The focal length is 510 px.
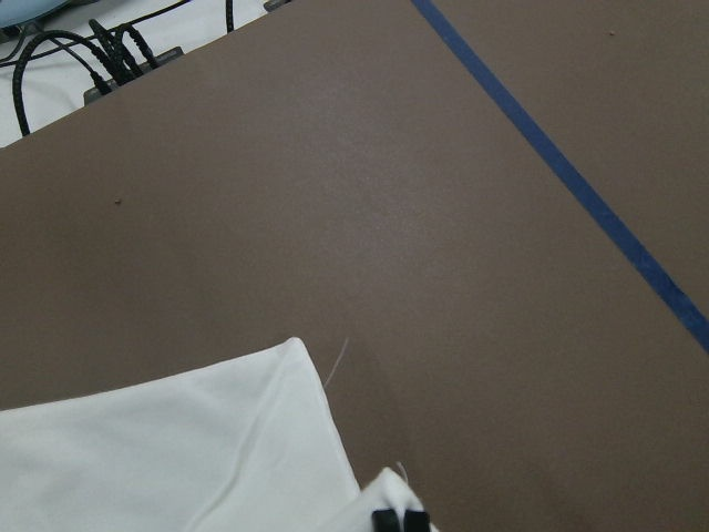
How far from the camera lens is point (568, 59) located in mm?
289

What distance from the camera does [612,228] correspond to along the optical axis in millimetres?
248

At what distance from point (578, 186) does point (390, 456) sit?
161 millimetres

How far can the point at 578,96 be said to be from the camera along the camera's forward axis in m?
0.278

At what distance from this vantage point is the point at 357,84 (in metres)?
0.301

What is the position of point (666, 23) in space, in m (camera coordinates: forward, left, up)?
(0.290, -0.177, 0.137)

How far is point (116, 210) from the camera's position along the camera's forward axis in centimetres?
28.7

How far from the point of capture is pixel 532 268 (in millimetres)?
245

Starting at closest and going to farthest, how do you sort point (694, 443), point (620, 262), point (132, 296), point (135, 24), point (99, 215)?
point (694, 443) < point (620, 262) < point (132, 296) < point (99, 215) < point (135, 24)

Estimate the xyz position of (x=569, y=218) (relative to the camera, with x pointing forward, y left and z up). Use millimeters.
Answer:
(252, -105, 22)

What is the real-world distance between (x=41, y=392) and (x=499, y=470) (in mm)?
219

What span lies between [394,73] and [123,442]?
24.2 cm

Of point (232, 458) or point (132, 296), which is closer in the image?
point (232, 458)

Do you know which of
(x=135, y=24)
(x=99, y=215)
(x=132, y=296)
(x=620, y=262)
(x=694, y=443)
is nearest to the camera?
(x=694, y=443)

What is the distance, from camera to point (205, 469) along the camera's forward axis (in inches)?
8.82

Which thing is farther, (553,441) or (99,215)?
(99,215)

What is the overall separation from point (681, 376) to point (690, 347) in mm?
14

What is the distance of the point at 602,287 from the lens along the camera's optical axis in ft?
0.779

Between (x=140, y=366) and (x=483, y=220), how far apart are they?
18.4 centimetres

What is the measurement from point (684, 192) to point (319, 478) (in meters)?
0.218

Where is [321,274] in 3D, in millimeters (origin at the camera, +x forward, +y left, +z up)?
(257, 17, -5)

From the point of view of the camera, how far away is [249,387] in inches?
9.17

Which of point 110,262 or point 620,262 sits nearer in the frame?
point 620,262
